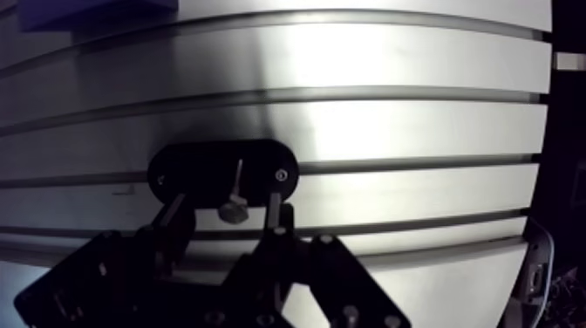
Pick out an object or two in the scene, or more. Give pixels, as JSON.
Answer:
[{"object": "blue block", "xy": [96, 13]}]

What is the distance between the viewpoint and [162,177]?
216mm

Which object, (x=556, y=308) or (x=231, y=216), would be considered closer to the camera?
(x=231, y=216)

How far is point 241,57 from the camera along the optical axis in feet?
0.65

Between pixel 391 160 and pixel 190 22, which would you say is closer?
pixel 190 22

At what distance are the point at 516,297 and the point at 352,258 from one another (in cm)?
27.1

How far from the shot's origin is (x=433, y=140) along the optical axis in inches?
8.54

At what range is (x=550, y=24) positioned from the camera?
0.18m

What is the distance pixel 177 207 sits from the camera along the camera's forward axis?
15.0 centimetres

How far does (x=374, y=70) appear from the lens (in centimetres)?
20.0

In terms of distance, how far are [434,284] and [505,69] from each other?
0.587 feet

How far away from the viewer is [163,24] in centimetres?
19.0

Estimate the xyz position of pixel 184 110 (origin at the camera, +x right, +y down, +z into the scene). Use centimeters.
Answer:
(-7.0, -4.1, 21.1)

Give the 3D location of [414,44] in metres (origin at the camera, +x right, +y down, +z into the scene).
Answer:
(0.081, -0.083, 0.193)

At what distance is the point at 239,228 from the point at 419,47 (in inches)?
7.02

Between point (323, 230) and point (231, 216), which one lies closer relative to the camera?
point (231, 216)

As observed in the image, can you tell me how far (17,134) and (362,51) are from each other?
0.28 metres

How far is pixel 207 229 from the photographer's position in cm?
24.6
